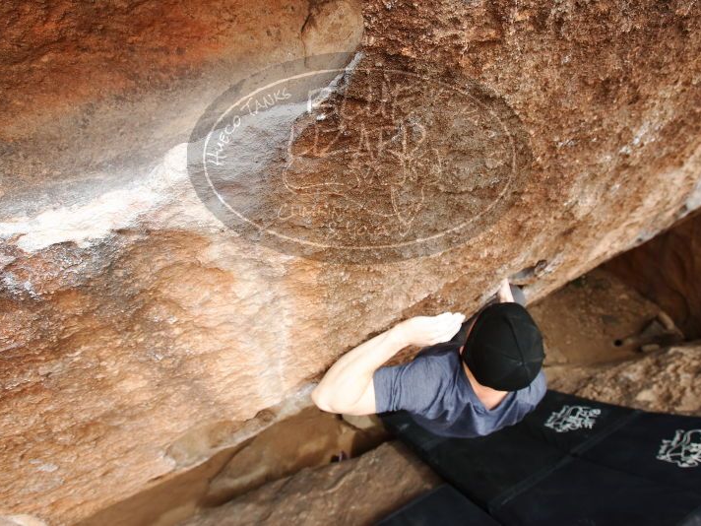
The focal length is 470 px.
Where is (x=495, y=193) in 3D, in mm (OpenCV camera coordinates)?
(313, -150, 1009)

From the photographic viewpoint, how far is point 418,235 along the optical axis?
3.31ft

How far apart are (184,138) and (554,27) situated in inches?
24.5

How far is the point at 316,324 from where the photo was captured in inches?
42.8

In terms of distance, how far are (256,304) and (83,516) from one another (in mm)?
845

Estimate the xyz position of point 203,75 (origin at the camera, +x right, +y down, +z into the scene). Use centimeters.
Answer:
(-24, -30, 76)

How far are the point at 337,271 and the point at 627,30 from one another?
0.70m

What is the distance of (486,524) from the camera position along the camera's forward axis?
133 centimetres

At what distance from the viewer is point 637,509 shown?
46.6 inches

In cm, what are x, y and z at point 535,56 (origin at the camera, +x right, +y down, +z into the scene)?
(31, -35, 79)

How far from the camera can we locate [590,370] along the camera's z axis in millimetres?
1906

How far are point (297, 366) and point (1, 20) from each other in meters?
0.87

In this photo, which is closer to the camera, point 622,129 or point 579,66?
point 579,66

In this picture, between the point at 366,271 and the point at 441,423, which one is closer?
the point at 366,271

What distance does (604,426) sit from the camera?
1.51 metres

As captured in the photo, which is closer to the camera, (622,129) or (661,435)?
(622,129)

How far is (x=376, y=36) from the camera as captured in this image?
2.19 feet

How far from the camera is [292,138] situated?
740 mm

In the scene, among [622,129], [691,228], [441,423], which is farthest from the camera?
[691,228]

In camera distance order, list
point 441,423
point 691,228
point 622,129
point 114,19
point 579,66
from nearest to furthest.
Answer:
point 114,19 → point 579,66 → point 622,129 → point 441,423 → point 691,228

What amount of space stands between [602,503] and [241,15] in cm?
142

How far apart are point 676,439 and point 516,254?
0.74 meters

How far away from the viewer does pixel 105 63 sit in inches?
28.6
